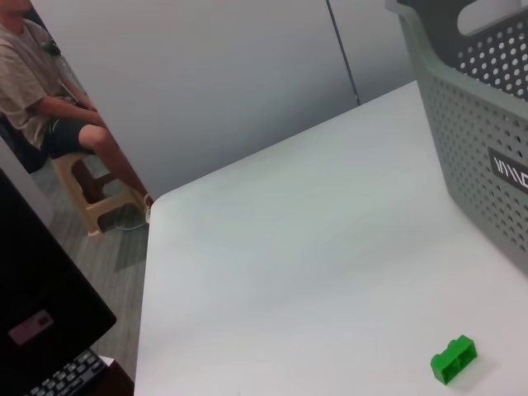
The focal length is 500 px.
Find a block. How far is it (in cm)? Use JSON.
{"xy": [454, 360], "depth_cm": 33.0}
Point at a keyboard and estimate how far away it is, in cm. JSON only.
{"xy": [70, 374], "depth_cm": 76.8}
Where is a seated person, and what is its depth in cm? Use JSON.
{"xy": [42, 91], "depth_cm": 209.6}
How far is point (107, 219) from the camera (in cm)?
246.2
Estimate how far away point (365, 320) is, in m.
0.401
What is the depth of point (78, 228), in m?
2.511
